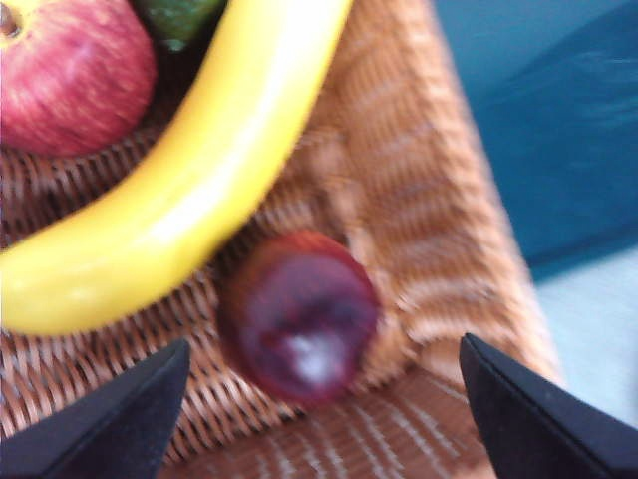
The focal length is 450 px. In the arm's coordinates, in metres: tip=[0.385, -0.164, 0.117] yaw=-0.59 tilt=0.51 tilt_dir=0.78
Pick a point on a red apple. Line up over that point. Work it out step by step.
Red apple: at (70, 75)
Where the gripper would land: (322, 342)
Gap right in the picture ≈ -0.078 m
Gap up in the picture ≈ 0.082 m
Picture right, in the arm's axes = (cos(yaw), sin(yaw)) = (cos(-0.59), sin(-0.59)) = (0.831, -0.556)
Picture up, in the arm's axes = (-sin(yaw), cos(yaw)) = (0.556, 0.831)
Move = gap right × picture right + gap up × picture up = -0.078 × (0.831, -0.556) + 0.082 × (0.556, 0.831) = (-0.019, 0.112) m
Target = tip + move = (0.385, -0.164) + (-0.019, 0.112) = (0.366, -0.052) m
Distance to move = √((-0.019)² + 0.112²) = 0.114 m
Lined up before moving (within 0.02 m)? 0.114 ≥ 0.02, so no
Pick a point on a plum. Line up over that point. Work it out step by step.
Plum: at (300, 317)
Where the gripper would land: (322, 342)
Gap right in the picture ≈ -0.007 m
Gap up in the picture ≈ 0.007 m
Picture right, in the arm's axes = (cos(yaw), sin(yaw)) = (cos(-0.59), sin(-0.59)) = (0.831, -0.556)
Picture up, in the arm's axes = (-sin(yaw), cos(yaw)) = (0.556, 0.831)
Move = gap right × picture right + gap up × picture up = -0.007 × (0.831, -0.556) + 0.007 × (0.556, 0.831) = (-0.002, 0.010) m
Target = tip + move = (0.385, -0.164) + (-0.002, 0.010) = (0.383, -0.154) m
Distance to move = √((-0.002)² + 0.010²) = 0.010 m
Lined up before moving (within 0.02 m)? 0.010 < 0.02, so yes
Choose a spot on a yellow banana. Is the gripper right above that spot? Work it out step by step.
Yellow banana: at (168, 211)
Where the gripper would land: (322, 342)
Gap right in the picture ≈ -0.052 m
Gap up in the picture ≈ 0.045 m
Picture right, in the arm's axes = (cos(yaw), sin(yaw)) = (cos(-0.59), sin(-0.59)) = (0.831, -0.556)
Picture up, in the arm's axes = (-sin(yaw), cos(yaw)) = (0.556, 0.831)
Move = gap right × picture right + gap up × picture up = -0.052 × (0.831, -0.556) + 0.045 × (0.556, 0.831) = (-0.018, 0.066) m
Target = tip + move = (0.385, -0.164) + (-0.018, 0.066) = (0.367, -0.098) m
Distance to move = √((-0.018)² + 0.066²) = 0.068 m
Lined up (within 0.02 m)? 0.068 ≥ 0.02, so no
